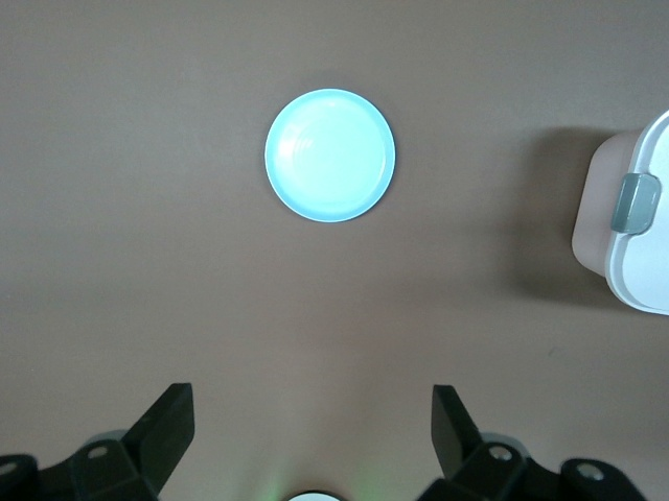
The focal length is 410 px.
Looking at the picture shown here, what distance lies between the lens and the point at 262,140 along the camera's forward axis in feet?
1.951

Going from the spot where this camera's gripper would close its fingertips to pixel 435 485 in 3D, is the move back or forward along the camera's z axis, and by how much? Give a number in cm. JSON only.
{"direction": "back", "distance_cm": 7.8}

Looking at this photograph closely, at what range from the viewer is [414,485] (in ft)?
2.289

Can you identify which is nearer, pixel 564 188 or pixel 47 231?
pixel 564 188

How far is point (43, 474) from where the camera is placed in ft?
0.338

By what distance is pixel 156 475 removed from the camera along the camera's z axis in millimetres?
124

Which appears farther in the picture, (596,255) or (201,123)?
(201,123)

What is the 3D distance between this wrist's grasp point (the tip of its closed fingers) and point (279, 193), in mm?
464

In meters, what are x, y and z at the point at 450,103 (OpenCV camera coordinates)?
(0.159, -0.215, 0.572)

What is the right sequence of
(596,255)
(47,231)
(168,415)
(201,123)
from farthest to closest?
1. (47,231)
2. (201,123)
3. (596,255)
4. (168,415)

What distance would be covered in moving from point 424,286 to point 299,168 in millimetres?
261

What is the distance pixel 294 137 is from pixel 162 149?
201 millimetres

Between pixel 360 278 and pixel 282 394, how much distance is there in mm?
238

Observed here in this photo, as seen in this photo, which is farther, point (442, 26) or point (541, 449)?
point (541, 449)

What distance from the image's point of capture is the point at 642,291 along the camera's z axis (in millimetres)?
457

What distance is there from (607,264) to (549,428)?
0.343 metres

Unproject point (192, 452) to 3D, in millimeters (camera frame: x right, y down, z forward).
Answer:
(-255, 347, 706)

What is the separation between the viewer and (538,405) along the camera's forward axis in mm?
657

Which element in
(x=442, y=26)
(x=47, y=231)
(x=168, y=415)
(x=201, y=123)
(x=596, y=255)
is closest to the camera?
(x=168, y=415)

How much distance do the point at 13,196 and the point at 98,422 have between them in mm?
402

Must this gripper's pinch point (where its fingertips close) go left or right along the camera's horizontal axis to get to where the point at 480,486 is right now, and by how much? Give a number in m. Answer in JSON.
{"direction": "right", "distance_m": 0.042}

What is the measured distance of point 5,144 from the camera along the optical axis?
0.614 meters

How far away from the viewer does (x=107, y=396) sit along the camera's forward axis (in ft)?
2.269

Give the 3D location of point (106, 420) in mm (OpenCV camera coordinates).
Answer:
(-405, 289, 701)

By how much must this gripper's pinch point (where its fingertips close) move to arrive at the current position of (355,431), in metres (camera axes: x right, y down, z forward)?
(0.041, 0.237, 0.518)

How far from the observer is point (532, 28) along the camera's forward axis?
1.798ft

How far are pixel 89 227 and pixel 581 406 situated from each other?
0.841 metres
